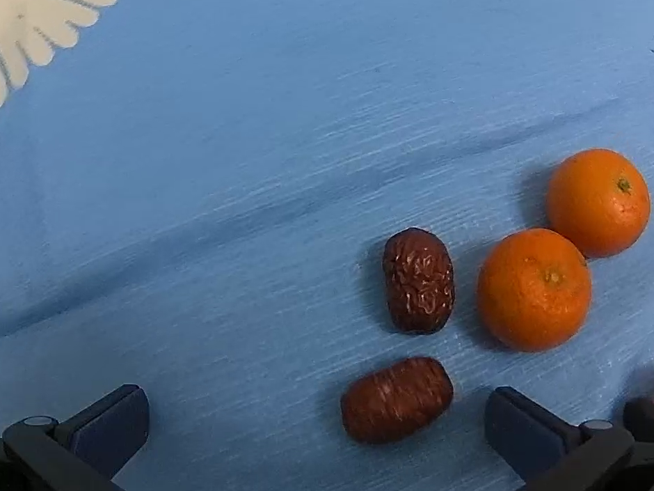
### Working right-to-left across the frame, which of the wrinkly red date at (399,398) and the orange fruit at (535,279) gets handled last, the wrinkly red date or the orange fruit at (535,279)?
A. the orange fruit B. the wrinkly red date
B.

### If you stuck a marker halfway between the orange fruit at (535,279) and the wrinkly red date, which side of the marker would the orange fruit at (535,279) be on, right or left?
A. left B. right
B.

